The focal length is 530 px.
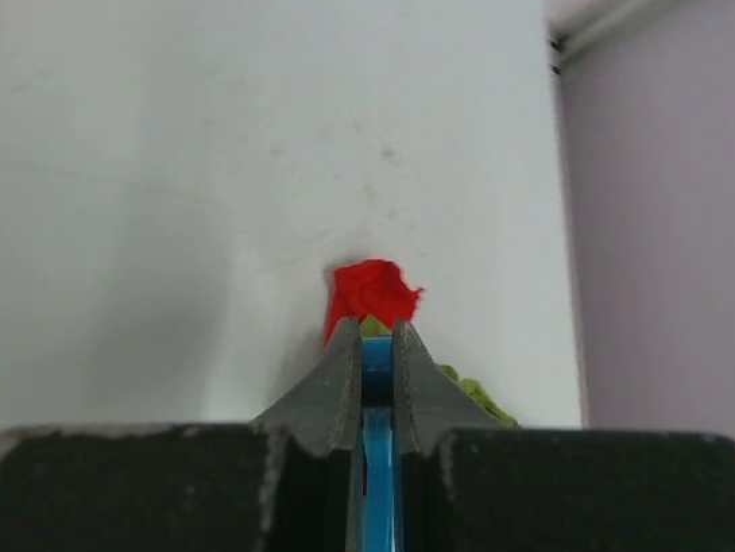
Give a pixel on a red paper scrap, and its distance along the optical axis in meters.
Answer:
(372,292), 0.262 meters

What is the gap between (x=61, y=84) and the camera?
0.209m

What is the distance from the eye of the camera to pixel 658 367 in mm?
391

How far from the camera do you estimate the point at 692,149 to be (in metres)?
0.404

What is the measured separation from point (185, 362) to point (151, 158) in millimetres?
86

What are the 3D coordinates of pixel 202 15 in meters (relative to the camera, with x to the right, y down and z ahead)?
(-0.079, -0.126, 0.254)

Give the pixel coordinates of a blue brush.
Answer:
(378, 486)

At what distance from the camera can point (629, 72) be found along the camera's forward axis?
0.464 metres

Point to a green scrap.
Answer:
[479,397]

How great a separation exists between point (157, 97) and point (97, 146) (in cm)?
3.6

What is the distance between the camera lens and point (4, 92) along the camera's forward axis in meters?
0.197

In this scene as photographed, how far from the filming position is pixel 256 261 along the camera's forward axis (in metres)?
0.240

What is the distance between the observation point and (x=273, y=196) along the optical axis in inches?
9.98

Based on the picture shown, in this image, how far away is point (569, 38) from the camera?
503mm

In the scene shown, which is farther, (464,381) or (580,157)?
(580,157)

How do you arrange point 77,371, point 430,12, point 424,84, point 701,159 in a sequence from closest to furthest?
point 77,371 < point 424,84 < point 430,12 < point 701,159

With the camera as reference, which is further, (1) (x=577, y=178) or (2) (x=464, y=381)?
(1) (x=577, y=178)

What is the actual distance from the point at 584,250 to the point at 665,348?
0.112 metres

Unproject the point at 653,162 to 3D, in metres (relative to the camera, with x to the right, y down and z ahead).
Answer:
(0.238, -0.094, 0.428)

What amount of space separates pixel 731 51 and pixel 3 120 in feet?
1.560
